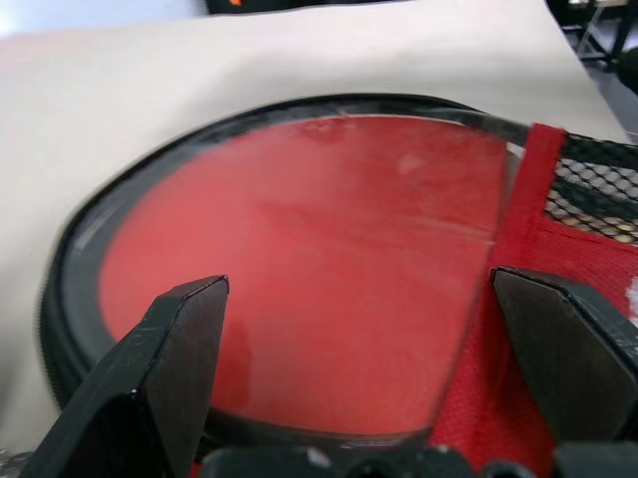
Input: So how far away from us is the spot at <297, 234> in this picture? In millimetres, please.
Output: 145
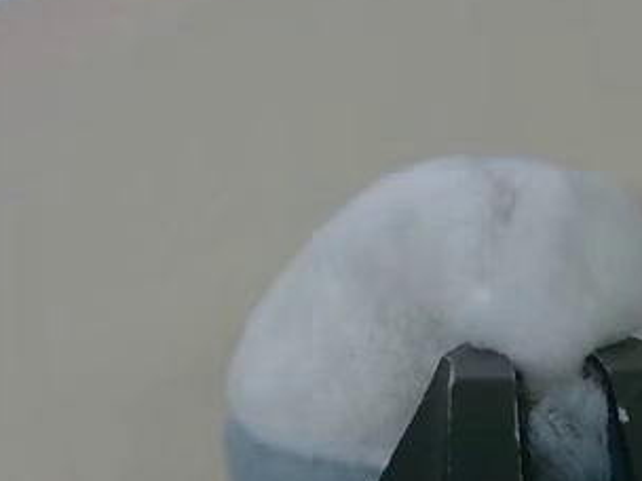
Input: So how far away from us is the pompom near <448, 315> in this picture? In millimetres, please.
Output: 94
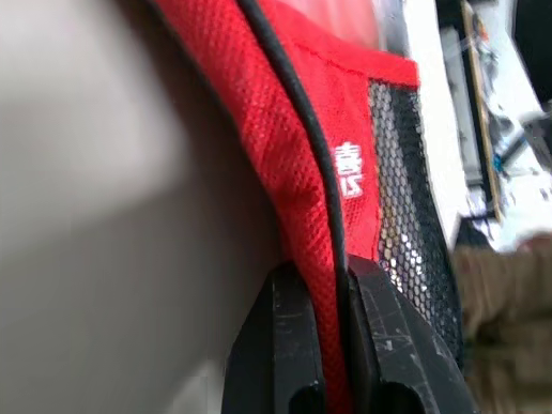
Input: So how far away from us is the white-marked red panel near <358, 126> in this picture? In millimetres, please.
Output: 132
